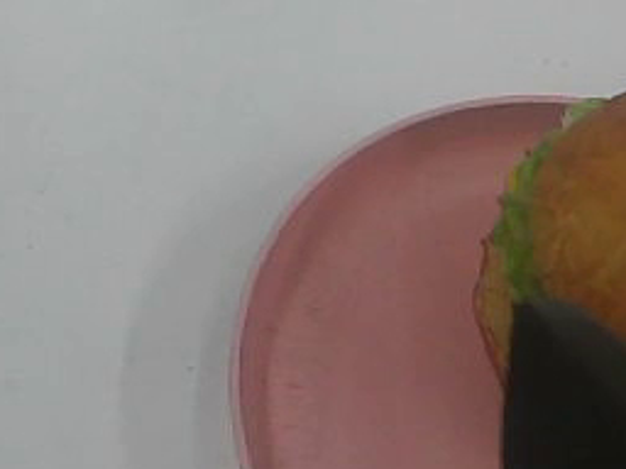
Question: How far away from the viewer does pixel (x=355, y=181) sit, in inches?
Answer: 16.2 inches

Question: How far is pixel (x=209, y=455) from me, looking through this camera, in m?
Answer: 0.377 meters

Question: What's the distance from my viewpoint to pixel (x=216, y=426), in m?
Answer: 0.383 meters

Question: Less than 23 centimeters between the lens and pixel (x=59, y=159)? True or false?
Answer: false

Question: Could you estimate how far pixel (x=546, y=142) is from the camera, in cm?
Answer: 37.3 centimeters

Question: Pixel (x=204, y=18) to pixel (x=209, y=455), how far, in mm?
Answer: 185 millimeters

